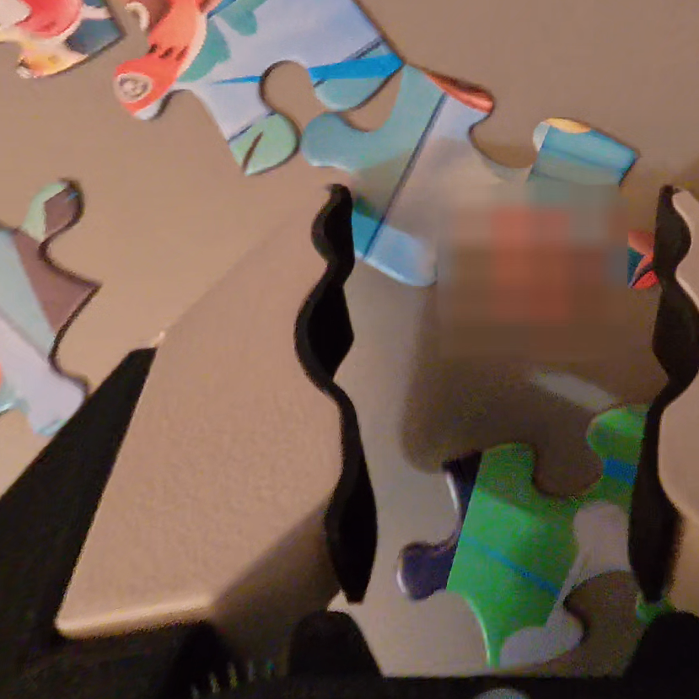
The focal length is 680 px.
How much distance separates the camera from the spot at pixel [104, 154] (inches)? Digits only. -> 6.8
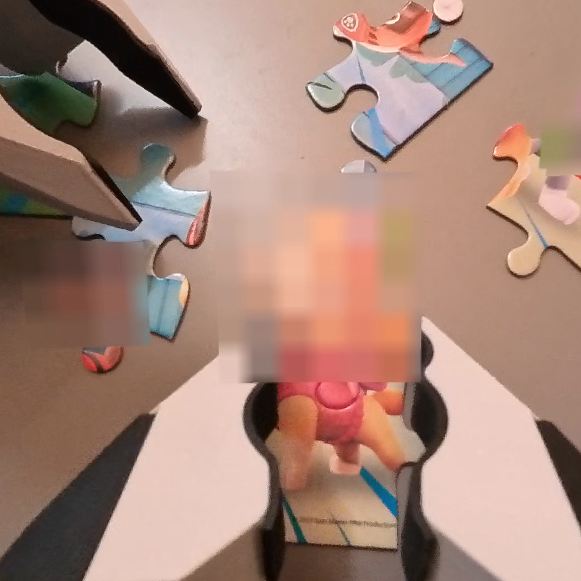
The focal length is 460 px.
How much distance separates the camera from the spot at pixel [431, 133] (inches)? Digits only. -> 7.1
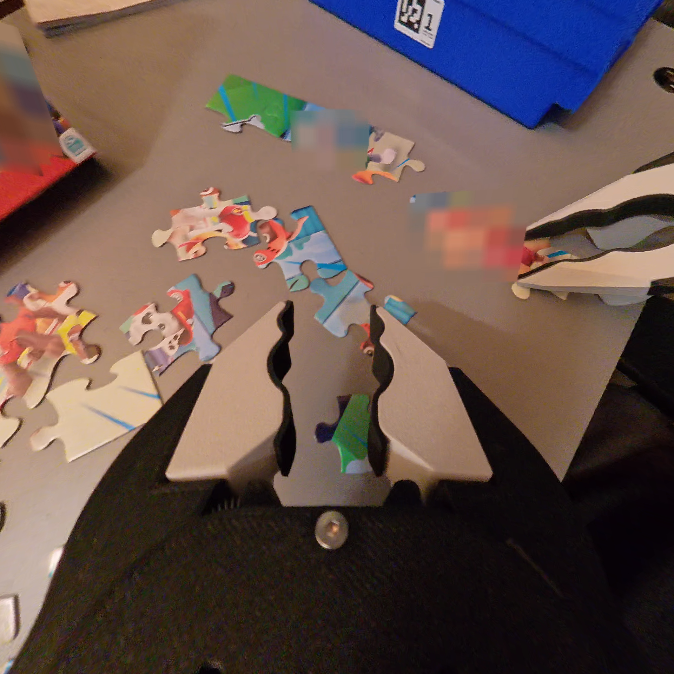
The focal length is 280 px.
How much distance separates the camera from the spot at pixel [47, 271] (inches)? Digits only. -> 7.6
